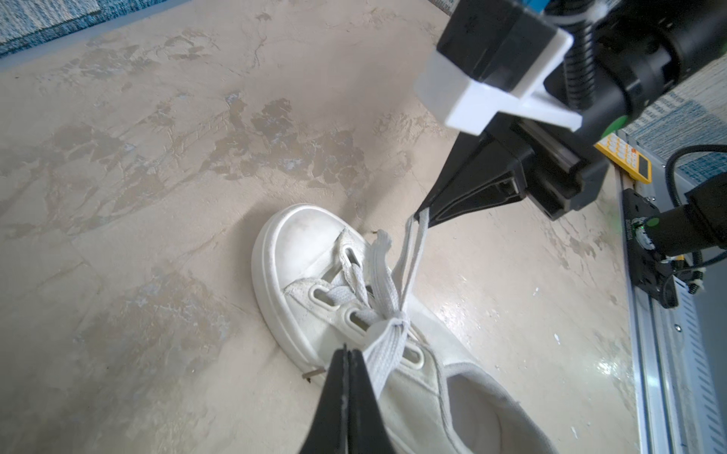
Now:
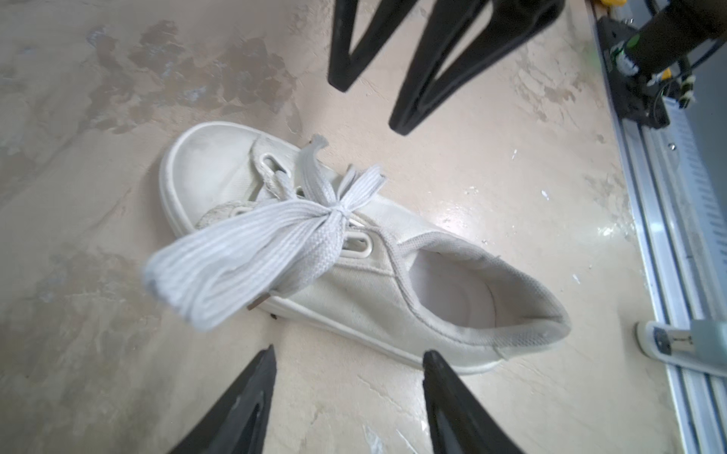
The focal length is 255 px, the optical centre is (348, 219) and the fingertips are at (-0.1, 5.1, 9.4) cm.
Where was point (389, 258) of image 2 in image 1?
[437, 378]
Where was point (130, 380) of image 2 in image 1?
[182, 399]
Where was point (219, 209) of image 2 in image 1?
[303, 282]
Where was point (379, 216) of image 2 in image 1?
[428, 332]
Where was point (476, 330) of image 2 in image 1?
out of view
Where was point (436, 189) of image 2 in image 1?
[464, 304]
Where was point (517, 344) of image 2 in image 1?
out of view
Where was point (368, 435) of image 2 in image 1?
out of view
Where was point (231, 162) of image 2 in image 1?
[321, 246]
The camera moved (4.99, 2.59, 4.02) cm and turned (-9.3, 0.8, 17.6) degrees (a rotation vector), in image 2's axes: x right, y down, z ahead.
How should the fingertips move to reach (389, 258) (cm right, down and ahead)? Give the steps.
Same point in image 1: (437, 378)
Lens distortion: small
Without the rotation = (437, 378) rotated by (9.3, -0.8, -17.6) degrees = (461, 295)
Disparity in x = 461 - 389 = 72 px
Pixels from centre = 461 - 348 = 113 px
Depth = (focal length × move right - pixels from centre × move ahead) / disparity = (255 × 4.99 - 113 × 4.02) / 72 = (1272.45 - 454.26) / 72 = 818.19 / 72 = 11.4 cm
Right of the camera = (x - centre x) × depth / focal length = (389 - 348) × 11.4 / 255 = 1.8 cm
Down from the camera = (y - centre y) × depth / focal length = (258 - 219) × 11.4 / 255 = 1.7 cm
Offset = (right, down, depth) - fingertips = (1.8, 1.7, 11.4) - (-0.1, 5.1, 9.4) = (1.9, -3.4, 2.0) cm
Is that point where the fingertips would close? no
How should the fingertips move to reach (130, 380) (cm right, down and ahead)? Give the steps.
Same point in image 1: (182, 399)
Lens distortion: small
Without the rotation = (182, 399) rotated by (9.3, -0.8, -17.6) degrees = (245, 381)
Disparity in x = 245 - 130 = 115 px
Pixels from centre = 245 - 348 = -103 px
Depth = (focal length × move right - pixels from centre × move ahead) / disparity = (255 × 4.99 - (-103) × 4.02) / 115 = (1272.45 - (-414.06)) / 115 = 1686.51 / 115 = 14.7 cm
Right of the camera ≈ -12.7 cm
Down from the camera ≈ 8.8 cm
Offset = (right, down, depth) - fingertips = (-12.7, 8.8, 14.7) - (-0.1, 5.1, 9.4) = (-12.6, 3.7, 5.3) cm
Is that point where the fingertips would close? no
